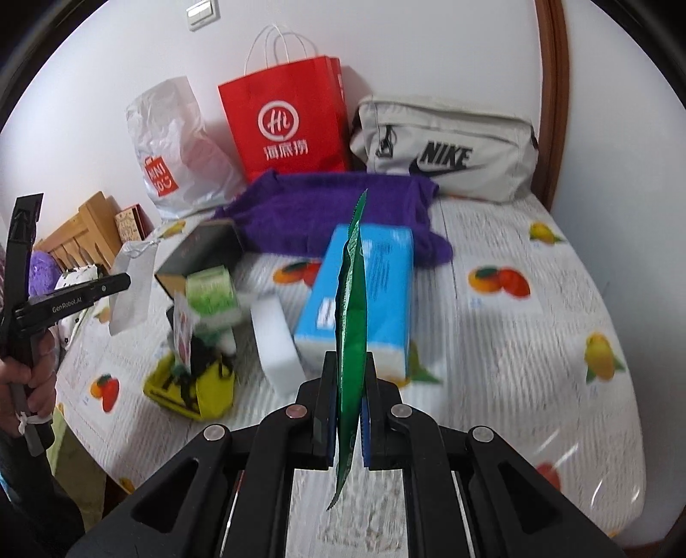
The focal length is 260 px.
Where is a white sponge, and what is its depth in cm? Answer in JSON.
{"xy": [276, 343], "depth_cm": 20.3}
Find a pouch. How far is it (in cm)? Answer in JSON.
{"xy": [130, 295], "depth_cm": 22.0}
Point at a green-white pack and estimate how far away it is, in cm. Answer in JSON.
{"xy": [212, 292], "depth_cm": 24.2}
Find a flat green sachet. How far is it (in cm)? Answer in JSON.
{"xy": [353, 300], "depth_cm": 9.0}
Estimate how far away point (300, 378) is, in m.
0.211
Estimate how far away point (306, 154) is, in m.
0.478
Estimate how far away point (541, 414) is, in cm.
17.2
